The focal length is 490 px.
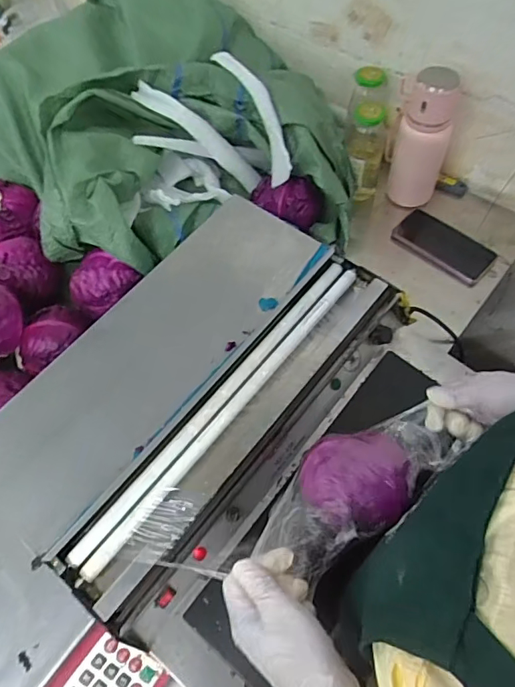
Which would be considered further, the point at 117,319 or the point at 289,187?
the point at 289,187

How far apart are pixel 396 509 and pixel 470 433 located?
10.4cm

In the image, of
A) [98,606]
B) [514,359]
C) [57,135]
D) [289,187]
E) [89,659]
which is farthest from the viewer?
[514,359]

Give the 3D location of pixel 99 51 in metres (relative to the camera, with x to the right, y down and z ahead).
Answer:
(-0.270, -0.498, 0.832)

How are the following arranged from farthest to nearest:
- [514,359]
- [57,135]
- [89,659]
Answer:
[514,359] > [57,135] > [89,659]

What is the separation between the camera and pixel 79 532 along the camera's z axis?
0.473 metres

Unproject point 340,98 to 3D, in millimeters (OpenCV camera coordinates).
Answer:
(138, -409, 814)

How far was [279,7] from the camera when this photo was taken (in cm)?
74.3

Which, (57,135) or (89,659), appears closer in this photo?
(89,659)

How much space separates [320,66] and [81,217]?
45.0 centimetres

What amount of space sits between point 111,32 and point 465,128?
61.4 cm

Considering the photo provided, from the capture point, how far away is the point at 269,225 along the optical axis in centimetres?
63.4

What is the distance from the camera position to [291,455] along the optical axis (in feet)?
1.844

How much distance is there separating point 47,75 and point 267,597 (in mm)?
889

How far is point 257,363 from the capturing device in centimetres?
55.4

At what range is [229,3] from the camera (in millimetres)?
789

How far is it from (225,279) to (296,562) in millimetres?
342

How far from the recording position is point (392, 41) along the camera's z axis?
71.0 cm

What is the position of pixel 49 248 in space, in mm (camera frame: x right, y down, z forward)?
(-285, -130, 669)

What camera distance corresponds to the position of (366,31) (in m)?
0.712

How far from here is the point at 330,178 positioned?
71.0 cm

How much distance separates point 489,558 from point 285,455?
1.012 feet
